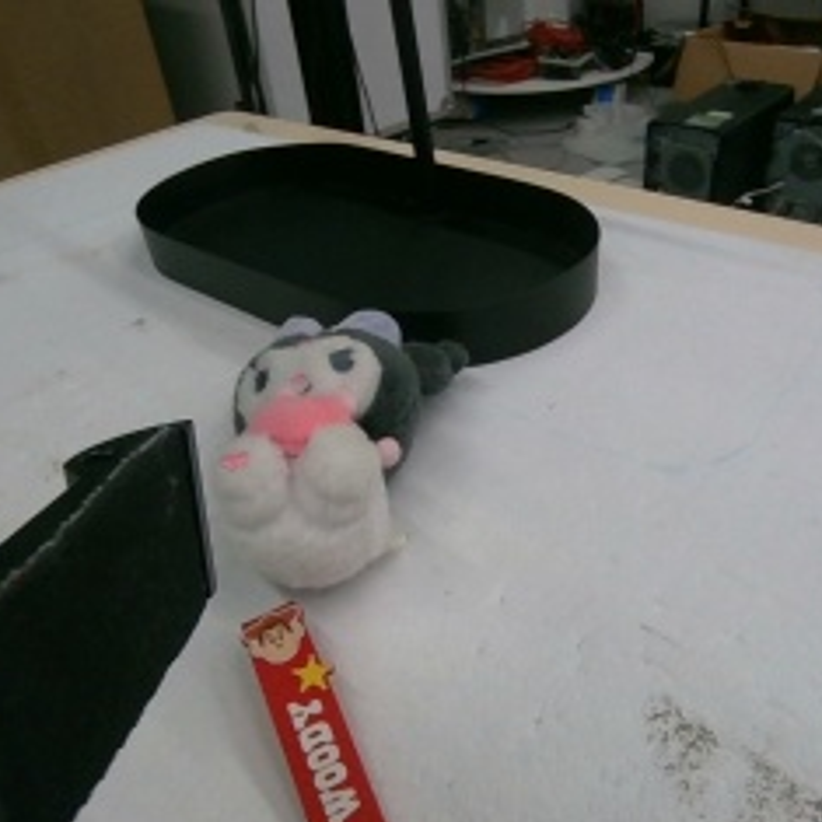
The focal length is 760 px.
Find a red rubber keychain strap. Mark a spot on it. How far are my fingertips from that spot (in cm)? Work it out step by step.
Where the fingertips would meet: at (546, 463), depth: about 11.2 cm
Red rubber keychain strap: at (341, 802), depth: about 17.9 cm
Ahead = object depth - fingertip depth = 17.9 - 11.2 = 6.7 cm
Right of the fingertips: about -4.3 cm
Down from the fingertips: about 8.4 cm
Total distance = sqrt(ahead^2 + right^2 + down^2) = sqrt(6.7^2 + (-4.3)^2 + 8.4^2) = 11.6 cm
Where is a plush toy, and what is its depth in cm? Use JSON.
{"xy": [334, 386], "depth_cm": 24.5}
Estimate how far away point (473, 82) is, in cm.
274.8
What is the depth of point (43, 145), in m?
1.734
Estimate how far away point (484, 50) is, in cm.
281.8
